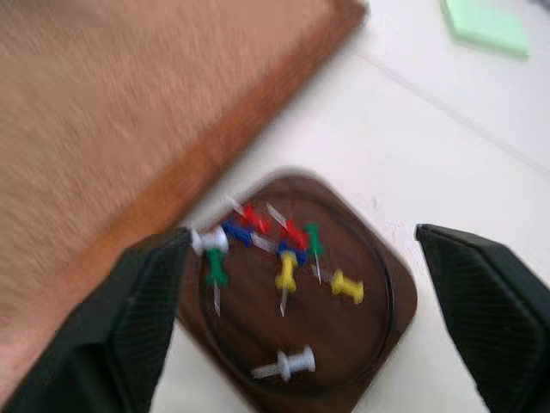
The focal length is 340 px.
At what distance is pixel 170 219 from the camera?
13.6cm

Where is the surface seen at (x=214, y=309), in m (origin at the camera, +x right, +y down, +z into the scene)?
(-0.022, 0.041, 0.133)

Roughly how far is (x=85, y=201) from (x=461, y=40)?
0.313 metres

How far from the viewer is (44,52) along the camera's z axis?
0.155 meters

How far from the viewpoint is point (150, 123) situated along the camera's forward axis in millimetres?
154

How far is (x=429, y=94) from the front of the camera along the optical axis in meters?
0.242

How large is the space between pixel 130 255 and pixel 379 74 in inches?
8.56

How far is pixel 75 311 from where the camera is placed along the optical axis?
0.061 metres

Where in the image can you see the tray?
(258, 331)

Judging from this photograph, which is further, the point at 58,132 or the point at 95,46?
the point at 95,46

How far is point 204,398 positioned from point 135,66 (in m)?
0.152

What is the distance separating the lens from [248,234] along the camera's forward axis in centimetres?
14.8

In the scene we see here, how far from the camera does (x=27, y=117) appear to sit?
5.50 inches

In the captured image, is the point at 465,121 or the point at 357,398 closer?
the point at 357,398

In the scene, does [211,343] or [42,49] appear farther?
[42,49]

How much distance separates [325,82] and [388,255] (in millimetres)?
118

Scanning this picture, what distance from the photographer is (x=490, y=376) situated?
0.070 metres

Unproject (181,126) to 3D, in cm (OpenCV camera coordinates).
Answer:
(-4.2, -3.8, 15.7)
